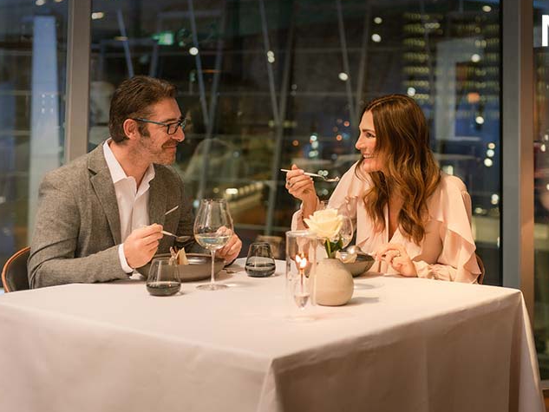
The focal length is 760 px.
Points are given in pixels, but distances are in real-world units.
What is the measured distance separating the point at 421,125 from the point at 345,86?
1709mm

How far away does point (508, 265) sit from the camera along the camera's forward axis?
3.39 m

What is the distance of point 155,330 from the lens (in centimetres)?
151

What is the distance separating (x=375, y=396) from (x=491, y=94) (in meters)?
2.47

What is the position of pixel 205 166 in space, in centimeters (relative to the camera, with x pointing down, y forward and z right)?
(-24, 476, -42)

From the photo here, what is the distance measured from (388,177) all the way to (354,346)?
1289 mm

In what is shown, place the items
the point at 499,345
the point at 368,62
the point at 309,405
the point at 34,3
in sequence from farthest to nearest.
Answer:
the point at 368,62 > the point at 34,3 > the point at 499,345 > the point at 309,405

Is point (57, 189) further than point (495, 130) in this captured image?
No

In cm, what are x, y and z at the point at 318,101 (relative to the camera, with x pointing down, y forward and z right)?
(-62, 448, 26)

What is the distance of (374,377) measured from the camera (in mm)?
1504

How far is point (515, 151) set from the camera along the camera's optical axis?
334 cm

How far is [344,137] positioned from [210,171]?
0.91 metres

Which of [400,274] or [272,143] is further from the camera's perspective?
[272,143]

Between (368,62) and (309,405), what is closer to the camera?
(309,405)

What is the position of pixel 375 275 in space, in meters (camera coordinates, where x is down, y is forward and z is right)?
(0.21, 2.31, 0.31)

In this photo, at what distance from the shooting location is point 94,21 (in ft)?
12.2

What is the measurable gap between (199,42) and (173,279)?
2.70 metres

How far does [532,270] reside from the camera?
3367mm

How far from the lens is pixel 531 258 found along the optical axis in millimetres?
3370

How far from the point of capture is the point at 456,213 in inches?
98.5

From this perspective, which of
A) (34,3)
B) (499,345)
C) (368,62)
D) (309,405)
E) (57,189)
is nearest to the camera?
(309,405)

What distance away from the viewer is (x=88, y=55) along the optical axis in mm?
3317

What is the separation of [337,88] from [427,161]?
1.83 m
